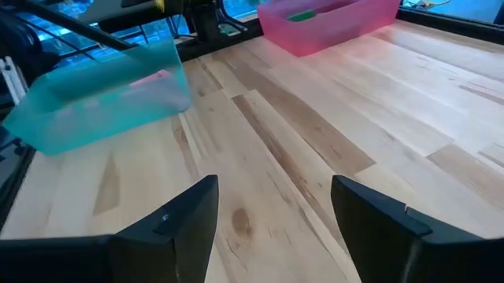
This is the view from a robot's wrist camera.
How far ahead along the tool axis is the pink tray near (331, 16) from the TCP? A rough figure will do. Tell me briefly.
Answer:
About 0.41 meters along the axis.
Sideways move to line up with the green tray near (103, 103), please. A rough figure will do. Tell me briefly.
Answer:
About 0.23 meters to the left.
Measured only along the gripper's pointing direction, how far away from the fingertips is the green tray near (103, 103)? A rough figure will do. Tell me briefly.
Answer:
0.26 meters ahead.
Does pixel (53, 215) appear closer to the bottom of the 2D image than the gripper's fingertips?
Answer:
Yes.
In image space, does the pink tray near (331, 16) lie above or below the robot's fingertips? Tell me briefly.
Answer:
In the image, the pink tray near (331, 16) is above the robot's fingertips.
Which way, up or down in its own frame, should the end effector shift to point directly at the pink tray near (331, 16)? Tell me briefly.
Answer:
You'd move up.
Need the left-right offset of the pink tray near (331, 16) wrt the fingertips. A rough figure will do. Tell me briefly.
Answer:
Around 0.12 meters to the right.
